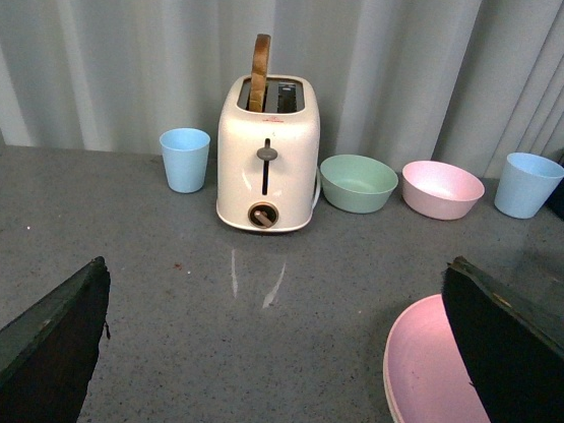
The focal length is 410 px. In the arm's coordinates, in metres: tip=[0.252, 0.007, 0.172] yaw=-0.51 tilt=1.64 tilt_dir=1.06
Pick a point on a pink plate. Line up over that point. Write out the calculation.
Pink plate: at (429, 389)
Going straight down, the gripper lands: below the image
Offset right in the image: about 0.170 m
Offset up in the image: about 0.161 m
Image right, in the arm's axes = (cos(yaw), sin(yaw)) = (cos(-0.51), sin(-0.51)) = (0.873, -0.488)
Image up, in the arm's axes = (-sin(yaw), cos(yaw)) = (0.488, 0.873)
Move = offset right * image right + offset up * image up = 0.170 * (0.873, -0.488) + 0.161 * (0.488, 0.873) = (0.227, 0.058) m
New position = tip + move = (0.252, 0.007) + (0.227, 0.058) = (0.479, 0.065) m
Distance to move = sqrt(0.227^2 + 0.058^2) = 0.234 m
Lined up before moving (within 0.02 m)? 0.234 >= 0.02, so no
